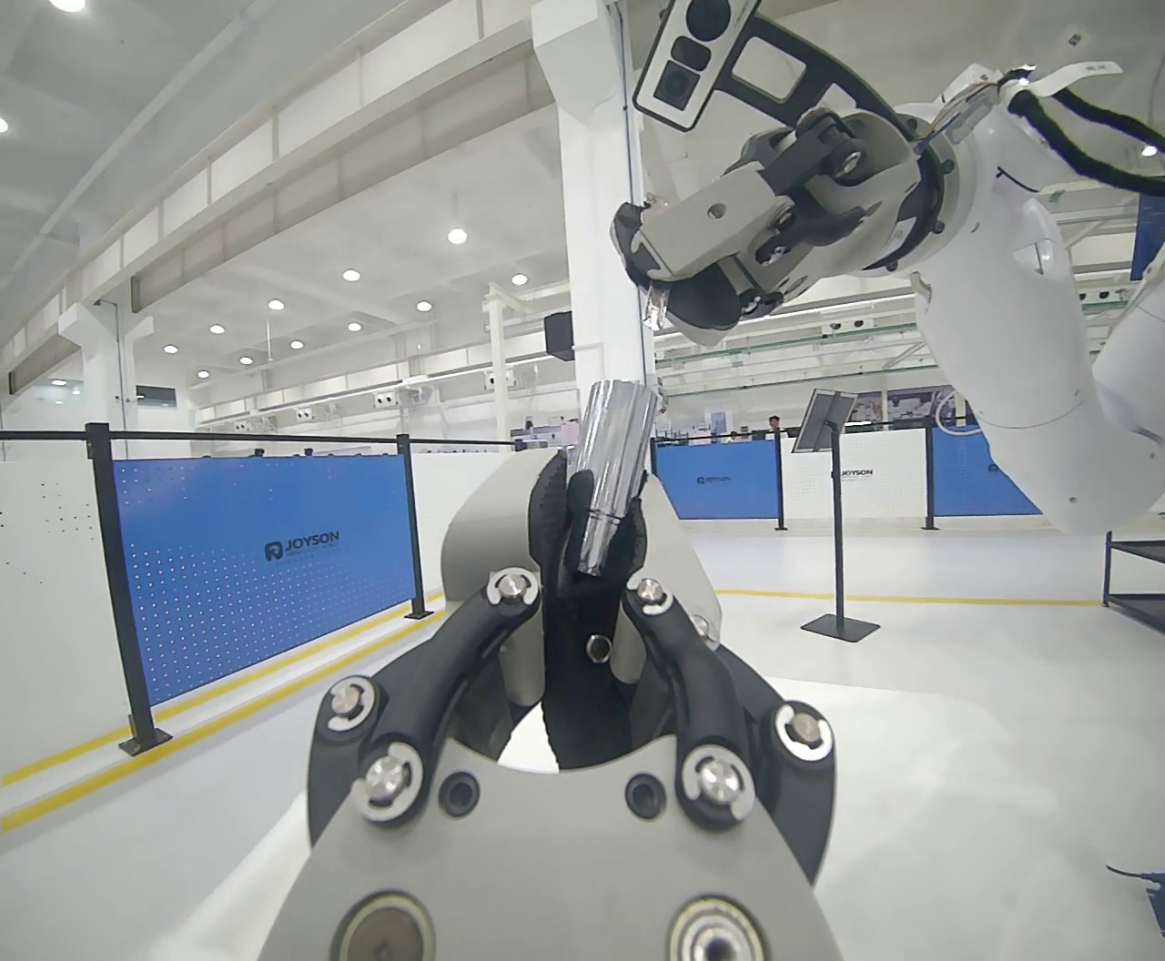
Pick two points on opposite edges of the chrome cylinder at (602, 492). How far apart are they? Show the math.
Real size ≈ 5.1 cm
Endpoints: (584, 573), (627, 381)
Size in pixels = √((627 − 584)² + (573 − 381)²) = 197 px
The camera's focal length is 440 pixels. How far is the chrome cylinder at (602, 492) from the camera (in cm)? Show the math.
Distance = focal length × real size / size in pixels = 440 × 5.1 / 197 = 11.4 cm
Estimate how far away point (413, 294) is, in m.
5.751
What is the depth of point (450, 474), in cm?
319.7
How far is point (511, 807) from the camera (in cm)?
5.9
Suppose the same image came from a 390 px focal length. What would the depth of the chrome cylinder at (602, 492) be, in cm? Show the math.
Distance = focal length × real size / size in pixels = 390 × 5.1 / 197 = 10.1 cm
